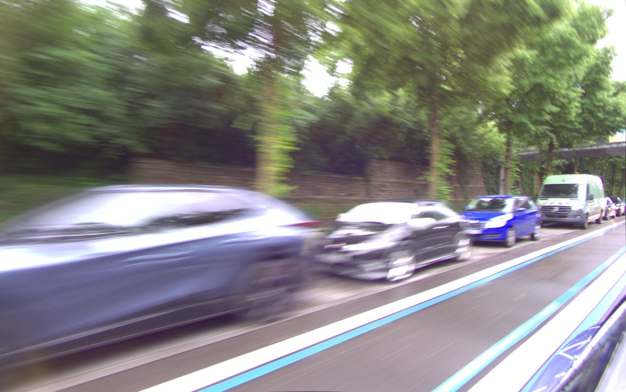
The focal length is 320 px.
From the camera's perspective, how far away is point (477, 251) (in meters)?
8.59

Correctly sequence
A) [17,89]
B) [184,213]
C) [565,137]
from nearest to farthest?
[184,213] → [17,89] → [565,137]

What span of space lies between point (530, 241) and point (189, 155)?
12361 mm

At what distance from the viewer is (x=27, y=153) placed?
9.82 metres

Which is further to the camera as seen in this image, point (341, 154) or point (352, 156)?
point (341, 154)

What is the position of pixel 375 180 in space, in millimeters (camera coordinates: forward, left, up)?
(18940, -3874, 685)

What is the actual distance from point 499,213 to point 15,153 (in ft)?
53.9

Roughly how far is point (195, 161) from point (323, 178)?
253 inches

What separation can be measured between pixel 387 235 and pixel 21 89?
10.00m

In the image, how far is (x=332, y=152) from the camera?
19.5 meters

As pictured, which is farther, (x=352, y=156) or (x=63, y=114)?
(x=352, y=156)

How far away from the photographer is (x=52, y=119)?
1074 cm

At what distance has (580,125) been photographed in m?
19.9

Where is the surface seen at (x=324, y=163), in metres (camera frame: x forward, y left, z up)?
(19.15, -0.94, 1.63)

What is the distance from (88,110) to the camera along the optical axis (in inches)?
428

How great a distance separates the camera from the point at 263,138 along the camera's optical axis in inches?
302

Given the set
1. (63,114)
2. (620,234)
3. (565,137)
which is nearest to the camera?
(63,114)

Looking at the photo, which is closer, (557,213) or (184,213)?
(184,213)

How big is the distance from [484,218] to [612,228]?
28.0ft

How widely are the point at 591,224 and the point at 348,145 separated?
42.3ft

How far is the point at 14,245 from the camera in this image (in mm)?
2456

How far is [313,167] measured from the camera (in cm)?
1714

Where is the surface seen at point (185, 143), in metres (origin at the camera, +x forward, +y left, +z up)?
(11.82, 4.50, 1.71)
